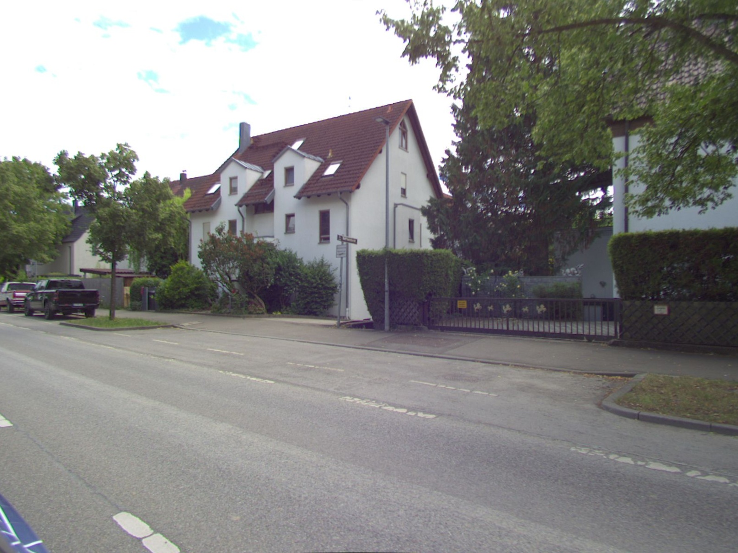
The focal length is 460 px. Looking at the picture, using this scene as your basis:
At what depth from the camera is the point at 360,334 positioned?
44.0ft

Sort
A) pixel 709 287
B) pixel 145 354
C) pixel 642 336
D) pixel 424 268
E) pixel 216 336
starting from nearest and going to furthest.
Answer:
pixel 709 287 → pixel 642 336 → pixel 145 354 → pixel 424 268 → pixel 216 336

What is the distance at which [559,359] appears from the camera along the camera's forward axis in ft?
29.2

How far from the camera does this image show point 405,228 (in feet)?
84.3

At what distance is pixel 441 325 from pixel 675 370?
6.63 m

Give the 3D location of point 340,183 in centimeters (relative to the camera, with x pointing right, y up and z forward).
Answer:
(-137, 433, 2203)

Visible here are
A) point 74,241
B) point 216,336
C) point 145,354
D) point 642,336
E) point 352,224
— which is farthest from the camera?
point 74,241

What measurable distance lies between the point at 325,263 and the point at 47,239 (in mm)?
25643

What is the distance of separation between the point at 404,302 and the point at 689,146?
7.60m

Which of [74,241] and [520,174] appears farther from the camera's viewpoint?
[74,241]

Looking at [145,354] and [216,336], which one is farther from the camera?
[216,336]

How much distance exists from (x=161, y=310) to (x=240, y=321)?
7.87m

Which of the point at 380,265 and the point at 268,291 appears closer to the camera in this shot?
the point at 380,265

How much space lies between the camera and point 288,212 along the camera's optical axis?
78.9ft

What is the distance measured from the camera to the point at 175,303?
76.0ft

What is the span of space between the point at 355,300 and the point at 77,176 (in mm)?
12378

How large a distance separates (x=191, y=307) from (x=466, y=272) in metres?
14.2

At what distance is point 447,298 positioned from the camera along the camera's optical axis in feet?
42.2

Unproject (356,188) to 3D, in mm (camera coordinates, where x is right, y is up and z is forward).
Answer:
(-590, 4050, 21821)

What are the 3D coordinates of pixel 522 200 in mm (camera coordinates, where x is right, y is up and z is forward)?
(5997, 2882, 18126)

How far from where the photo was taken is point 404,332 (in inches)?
521

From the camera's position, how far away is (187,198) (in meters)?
31.7

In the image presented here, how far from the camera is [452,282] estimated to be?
14.0 meters
